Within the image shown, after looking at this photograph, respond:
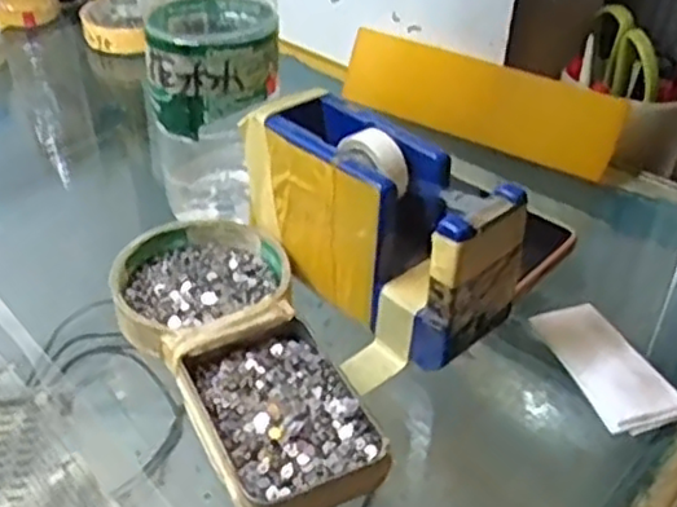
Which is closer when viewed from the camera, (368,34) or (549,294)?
(368,34)

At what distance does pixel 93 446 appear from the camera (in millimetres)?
512

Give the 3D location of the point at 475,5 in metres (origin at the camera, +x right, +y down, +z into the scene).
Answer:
(0.085, -0.155, 0.501)

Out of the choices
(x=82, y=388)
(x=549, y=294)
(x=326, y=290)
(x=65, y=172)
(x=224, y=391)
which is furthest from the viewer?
(x=65, y=172)

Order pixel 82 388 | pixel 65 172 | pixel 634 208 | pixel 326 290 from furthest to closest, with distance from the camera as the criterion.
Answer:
pixel 65 172 > pixel 82 388 > pixel 634 208 > pixel 326 290

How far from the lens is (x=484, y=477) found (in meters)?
0.697

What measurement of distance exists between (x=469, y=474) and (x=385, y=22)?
1.276ft

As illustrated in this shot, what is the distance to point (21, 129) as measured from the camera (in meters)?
0.752

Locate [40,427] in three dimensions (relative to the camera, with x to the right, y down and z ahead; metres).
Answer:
(-0.122, 0.071, 0.322)

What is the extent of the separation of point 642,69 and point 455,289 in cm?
26.4

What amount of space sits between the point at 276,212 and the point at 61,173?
458 millimetres

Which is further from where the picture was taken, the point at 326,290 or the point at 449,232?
the point at 326,290

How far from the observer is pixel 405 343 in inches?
14.03

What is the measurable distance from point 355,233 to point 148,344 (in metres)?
0.104

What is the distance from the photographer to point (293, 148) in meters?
0.357

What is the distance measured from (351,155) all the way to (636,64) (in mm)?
255

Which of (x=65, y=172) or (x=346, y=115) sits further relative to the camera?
(x=65, y=172)

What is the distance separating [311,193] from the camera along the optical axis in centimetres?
36.0

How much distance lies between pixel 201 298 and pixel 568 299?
38.8 cm

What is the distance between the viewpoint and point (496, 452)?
2.276 feet

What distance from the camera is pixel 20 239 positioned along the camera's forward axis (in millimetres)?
752

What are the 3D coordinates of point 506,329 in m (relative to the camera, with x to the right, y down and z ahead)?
(0.131, 0.059, 0.626)

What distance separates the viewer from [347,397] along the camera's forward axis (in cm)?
32.4
